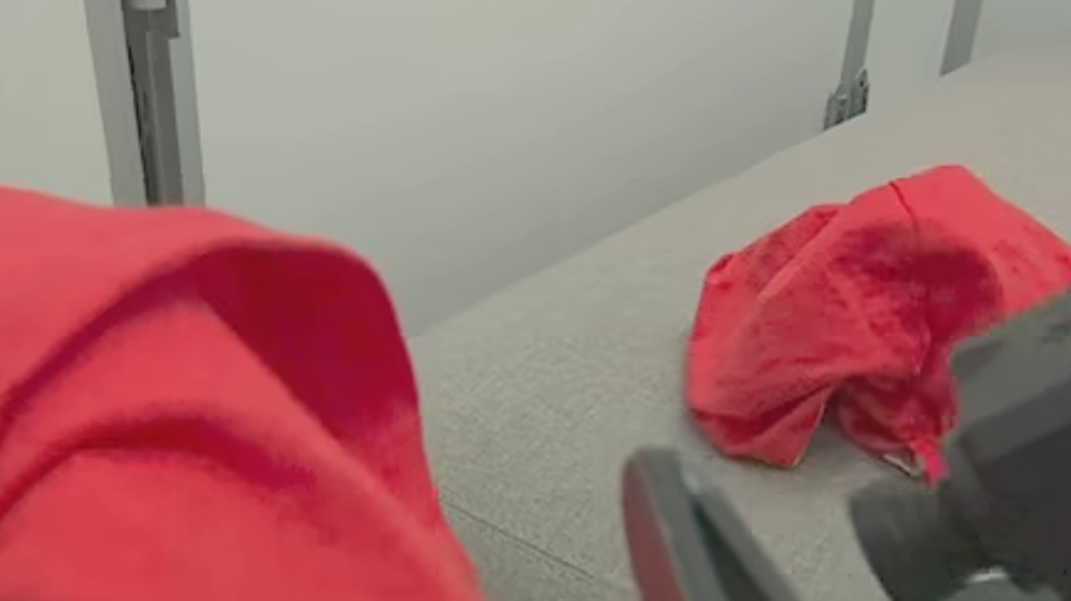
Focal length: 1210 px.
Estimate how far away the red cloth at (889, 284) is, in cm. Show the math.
True span ~ 15.0 cm
Edges: (757, 459), (971, 177)
Apparent span = sqrt((971 - 757)**2 + (459 - 177)**2) = 354 px
Depth = focal length * true span / apparent span = 1210 * 15.0 / 354 = 51.3 cm
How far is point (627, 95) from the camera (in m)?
1.197
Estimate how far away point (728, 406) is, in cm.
52.3
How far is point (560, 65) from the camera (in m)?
1.094
